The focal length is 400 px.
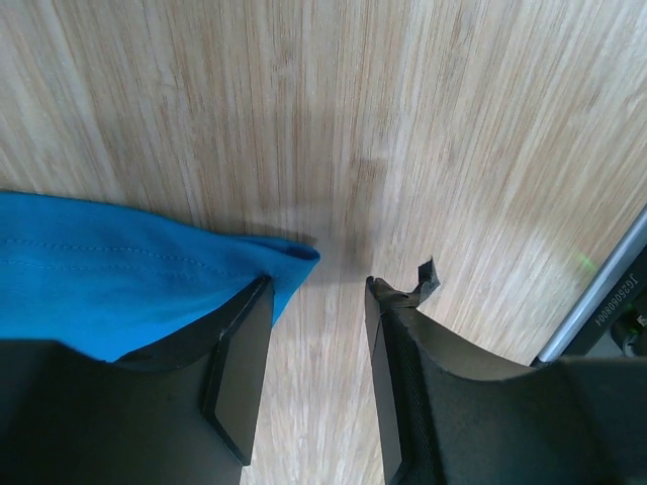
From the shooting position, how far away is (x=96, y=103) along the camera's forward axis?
0.327 feet

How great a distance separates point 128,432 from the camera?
2.07 inches

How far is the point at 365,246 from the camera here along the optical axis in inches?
5.72

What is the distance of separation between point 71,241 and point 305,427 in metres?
0.178

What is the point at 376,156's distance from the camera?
121mm

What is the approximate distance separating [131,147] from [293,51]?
2.02 inches

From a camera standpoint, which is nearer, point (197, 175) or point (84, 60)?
point (84, 60)

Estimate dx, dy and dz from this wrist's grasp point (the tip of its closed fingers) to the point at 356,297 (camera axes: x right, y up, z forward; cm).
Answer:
(1.6, -0.5, 1.5)

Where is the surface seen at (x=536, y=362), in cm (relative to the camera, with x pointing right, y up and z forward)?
(12.0, -6.8, 22.3)

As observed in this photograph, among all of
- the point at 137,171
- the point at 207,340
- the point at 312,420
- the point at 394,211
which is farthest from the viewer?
the point at 312,420

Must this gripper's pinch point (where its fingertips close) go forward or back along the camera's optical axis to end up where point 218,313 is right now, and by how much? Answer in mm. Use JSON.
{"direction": "back", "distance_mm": 43}

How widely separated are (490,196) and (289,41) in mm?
85

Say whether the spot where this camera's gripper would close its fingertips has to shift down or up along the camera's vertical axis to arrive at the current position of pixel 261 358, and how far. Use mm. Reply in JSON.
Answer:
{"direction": "down", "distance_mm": 22}

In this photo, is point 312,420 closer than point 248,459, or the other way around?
point 248,459

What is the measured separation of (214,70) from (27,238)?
7.7cm

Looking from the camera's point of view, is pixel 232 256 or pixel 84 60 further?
pixel 232 256

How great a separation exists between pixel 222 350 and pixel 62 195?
7.3cm

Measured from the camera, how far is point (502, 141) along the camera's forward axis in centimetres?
12.3

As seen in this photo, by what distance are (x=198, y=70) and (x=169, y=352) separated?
0.221 ft

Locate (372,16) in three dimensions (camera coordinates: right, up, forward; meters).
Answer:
(0.011, 0.054, 0.095)

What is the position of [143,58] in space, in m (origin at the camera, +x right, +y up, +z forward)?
(-0.044, 0.044, 0.094)

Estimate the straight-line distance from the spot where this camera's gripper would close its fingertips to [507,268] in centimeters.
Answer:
8.1

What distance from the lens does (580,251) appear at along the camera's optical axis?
0.163 m

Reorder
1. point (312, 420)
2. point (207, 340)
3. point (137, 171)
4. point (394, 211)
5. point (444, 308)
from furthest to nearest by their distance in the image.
point (312, 420) → point (444, 308) → point (394, 211) → point (137, 171) → point (207, 340)

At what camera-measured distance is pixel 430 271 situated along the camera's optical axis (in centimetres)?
15.6

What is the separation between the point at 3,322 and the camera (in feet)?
0.446

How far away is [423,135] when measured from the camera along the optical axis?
4.65 inches
